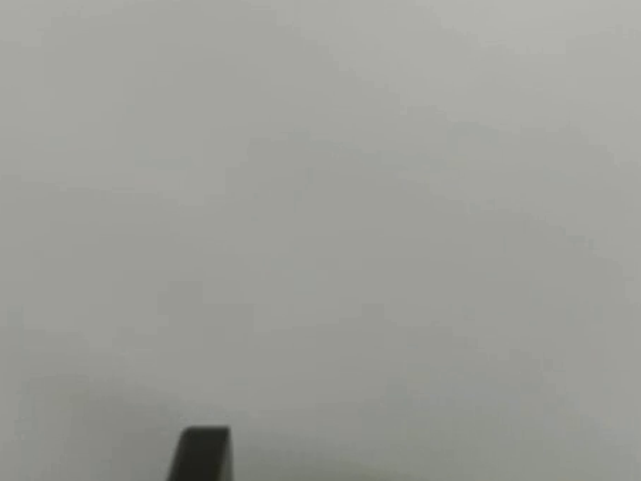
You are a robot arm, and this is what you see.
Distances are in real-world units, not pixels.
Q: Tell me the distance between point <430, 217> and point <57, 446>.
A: 12.5 centimeters
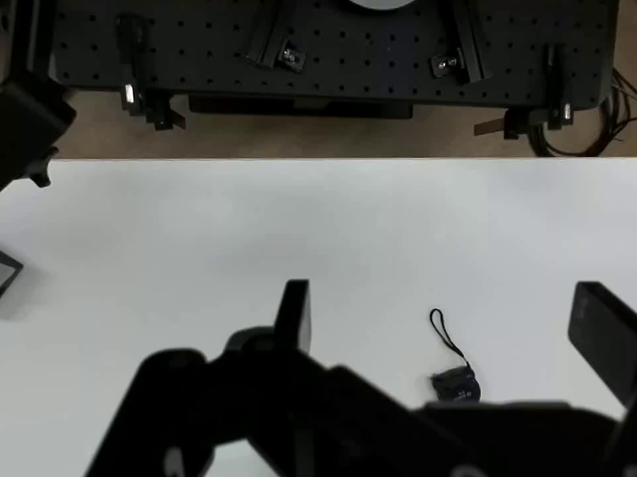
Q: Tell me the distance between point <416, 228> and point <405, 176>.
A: 7.5 centimeters
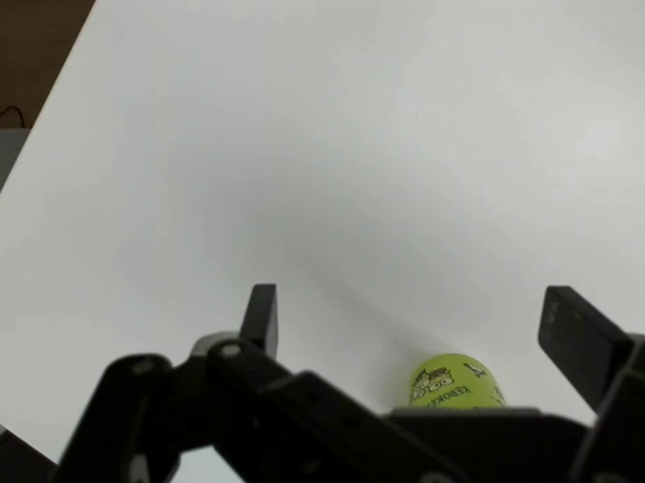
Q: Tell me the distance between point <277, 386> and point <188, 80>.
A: 39.9 centimeters
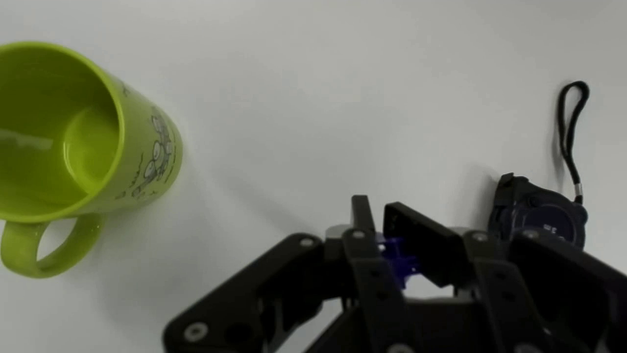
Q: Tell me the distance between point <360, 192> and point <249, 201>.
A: 8.4 centimeters
